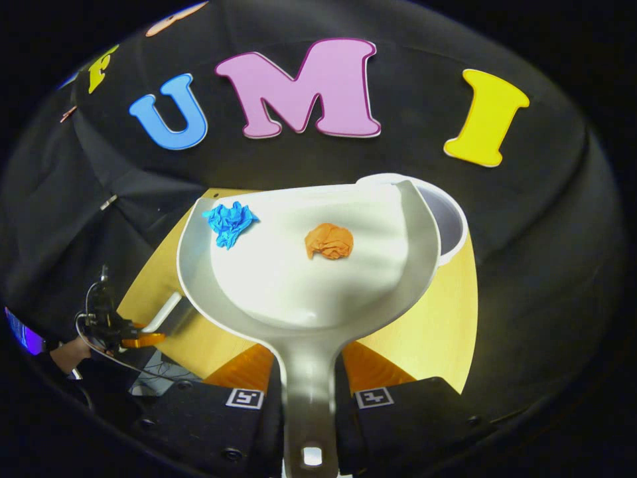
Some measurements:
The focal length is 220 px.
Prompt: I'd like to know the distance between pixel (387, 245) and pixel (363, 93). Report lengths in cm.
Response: 36.9 centimetres.

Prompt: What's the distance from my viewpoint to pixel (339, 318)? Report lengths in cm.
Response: 15.1 centimetres.

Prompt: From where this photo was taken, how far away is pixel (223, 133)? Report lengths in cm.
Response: 48.0 centimetres.

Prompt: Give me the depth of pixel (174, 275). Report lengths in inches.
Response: 17.4 inches.

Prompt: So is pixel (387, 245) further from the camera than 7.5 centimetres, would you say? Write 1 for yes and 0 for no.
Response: 1

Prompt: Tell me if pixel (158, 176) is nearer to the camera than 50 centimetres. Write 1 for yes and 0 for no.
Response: 0

